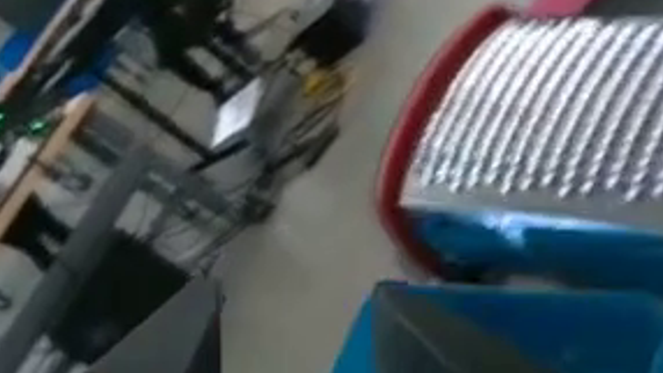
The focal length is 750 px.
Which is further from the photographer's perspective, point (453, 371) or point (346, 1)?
point (346, 1)

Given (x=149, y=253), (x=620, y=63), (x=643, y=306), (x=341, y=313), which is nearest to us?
(x=643, y=306)

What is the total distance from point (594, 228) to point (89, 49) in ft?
10.017

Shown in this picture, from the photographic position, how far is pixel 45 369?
2790 millimetres

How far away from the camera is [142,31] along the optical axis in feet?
11.029

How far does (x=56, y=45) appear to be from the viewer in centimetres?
297.4

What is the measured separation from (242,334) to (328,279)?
406 millimetres

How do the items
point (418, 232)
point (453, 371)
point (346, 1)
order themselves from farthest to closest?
point (346, 1) → point (418, 232) → point (453, 371)

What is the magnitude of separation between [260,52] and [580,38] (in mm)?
3445

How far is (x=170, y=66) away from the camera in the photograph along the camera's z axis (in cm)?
347.6

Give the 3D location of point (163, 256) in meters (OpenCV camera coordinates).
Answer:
(-0.635, 0.261, 2.765)

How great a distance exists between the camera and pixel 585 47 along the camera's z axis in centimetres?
37.2

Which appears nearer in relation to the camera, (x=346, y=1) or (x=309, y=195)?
(x=309, y=195)

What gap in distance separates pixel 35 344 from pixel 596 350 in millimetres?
2616

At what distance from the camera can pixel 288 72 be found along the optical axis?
353.5 centimetres

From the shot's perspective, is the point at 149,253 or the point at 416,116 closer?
the point at 416,116

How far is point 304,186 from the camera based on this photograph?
285.2 centimetres

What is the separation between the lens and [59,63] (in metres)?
2.989

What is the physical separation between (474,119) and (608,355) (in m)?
0.125

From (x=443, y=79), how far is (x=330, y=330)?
182.0 centimetres

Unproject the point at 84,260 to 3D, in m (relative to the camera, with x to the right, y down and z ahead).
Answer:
(-0.873, 0.262, 2.562)

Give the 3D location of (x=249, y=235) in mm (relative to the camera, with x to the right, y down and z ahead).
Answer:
(-332, 191, 2948)

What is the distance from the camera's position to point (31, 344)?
2.589m
